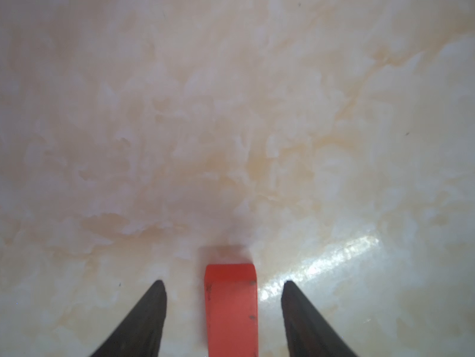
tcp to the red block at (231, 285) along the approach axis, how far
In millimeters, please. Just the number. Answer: 9
